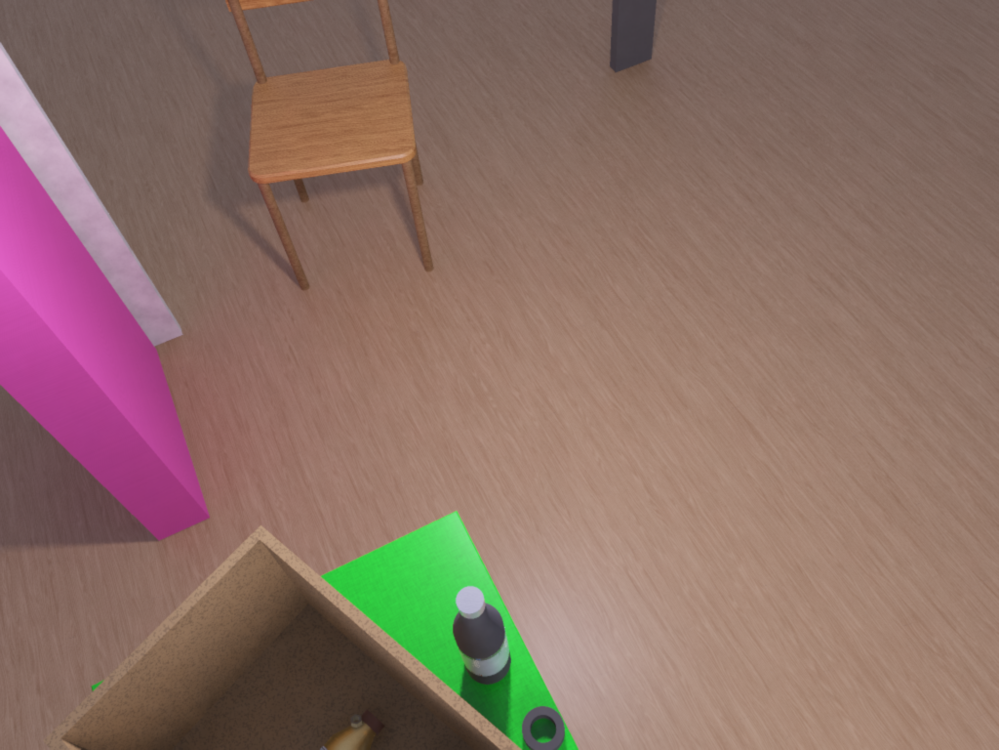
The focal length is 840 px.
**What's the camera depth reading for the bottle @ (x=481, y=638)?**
3.1 ft

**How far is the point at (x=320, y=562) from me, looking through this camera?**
6.7 ft

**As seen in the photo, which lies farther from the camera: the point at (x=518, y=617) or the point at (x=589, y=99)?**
the point at (x=589, y=99)

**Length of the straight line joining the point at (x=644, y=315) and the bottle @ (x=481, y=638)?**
5.2 ft

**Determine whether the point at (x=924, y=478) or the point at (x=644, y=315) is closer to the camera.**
the point at (x=924, y=478)

